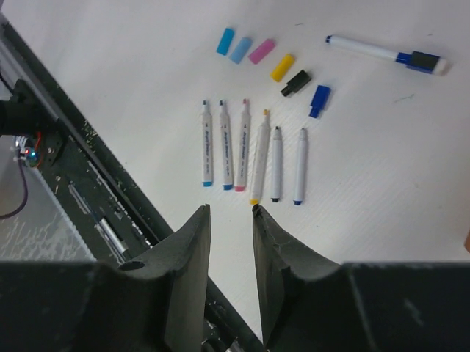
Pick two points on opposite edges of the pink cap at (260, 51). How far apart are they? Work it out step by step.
Physical span ≈ 3.2 cm
Edge pixels: (251, 61), (272, 40)
Span in the image = √((272 - 251)² + (61 - 40)²) = 30 px
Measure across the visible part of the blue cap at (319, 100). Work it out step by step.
Physical span ≈ 3.3 cm
Edge pixels: (313, 116), (325, 86)
Span in the image = √((325 - 313)² + (116 - 86)²) = 32 px
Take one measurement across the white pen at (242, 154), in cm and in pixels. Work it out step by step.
Physical span ≈ 10.9 cm
Edge pixels: (239, 191), (248, 102)
Span in the image = √((248 - 239)² + (191 - 102)²) = 89 px
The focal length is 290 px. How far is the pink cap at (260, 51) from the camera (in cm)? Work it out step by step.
Distance = focal length · physical span / span in the image = 290 · 3.2 / 30 = 30.9 cm
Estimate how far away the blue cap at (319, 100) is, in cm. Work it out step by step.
Distance = focal length · physical span / span in the image = 290 · 3.3 / 32 = 29.9 cm
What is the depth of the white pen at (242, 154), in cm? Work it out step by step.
Distance = focal length · physical span / span in the image = 290 · 10.9 / 89 = 35.5 cm
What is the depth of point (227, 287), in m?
0.370
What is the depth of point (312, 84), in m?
0.309
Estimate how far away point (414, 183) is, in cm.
26.9
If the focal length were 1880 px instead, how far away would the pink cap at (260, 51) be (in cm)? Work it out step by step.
Distance = focal length · physical span / span in the image = 1880 · 3.2 / 30 = 200.5 cm
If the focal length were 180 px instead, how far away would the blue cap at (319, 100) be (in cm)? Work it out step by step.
Distance = focal length · physical span / span in the image = 180 · 3.3 / 32 = 18.6 cm
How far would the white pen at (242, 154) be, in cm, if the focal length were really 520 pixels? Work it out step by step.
Distance = focal length · physical span / span in the image = 520 · 10.9 / 89 = 63.7 cm
